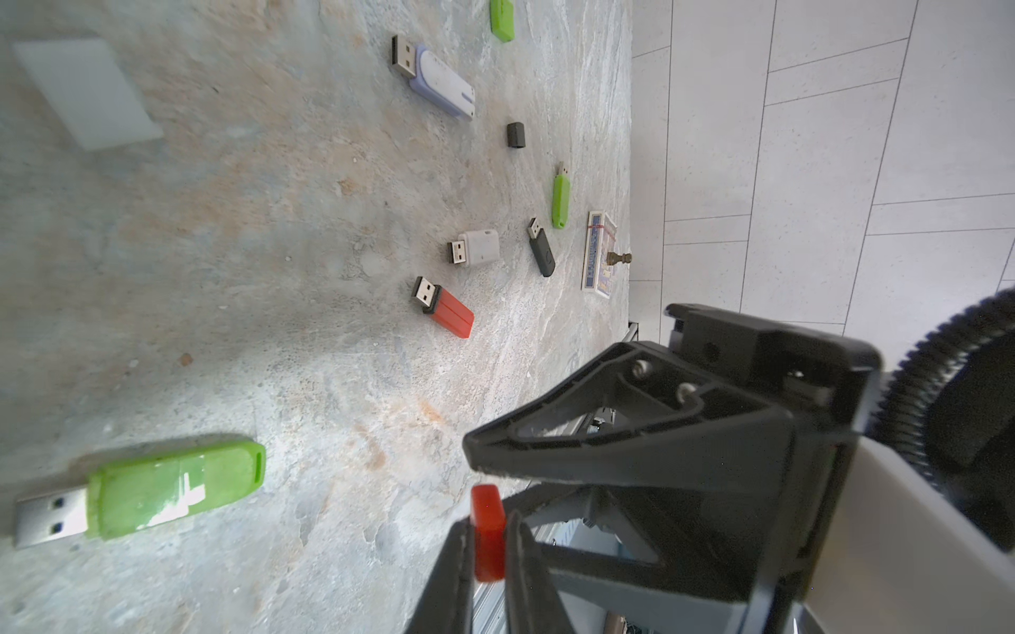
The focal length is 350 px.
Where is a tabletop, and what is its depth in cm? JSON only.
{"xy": [275, 286], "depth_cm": 12.9}
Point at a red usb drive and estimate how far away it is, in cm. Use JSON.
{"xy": [446, 308], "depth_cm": 20.1}
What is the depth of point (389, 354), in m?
0.178
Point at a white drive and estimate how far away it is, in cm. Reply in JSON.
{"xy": [476, 249], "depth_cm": 22.2}
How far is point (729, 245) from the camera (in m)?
0.570
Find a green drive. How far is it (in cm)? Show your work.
Position in the image: (164, 495)
Opposite edges: (129, 458), (149, 527)
Size in pixels = sqrt((149 - 129)^2 + (527 - 458)^2) = 72 px
Physical size ≈ 1.9 cm
Depth = focal length * physical size / size in pixels = 350 * 1.9 / 72 = 9.2 cm
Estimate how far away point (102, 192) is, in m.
0.091
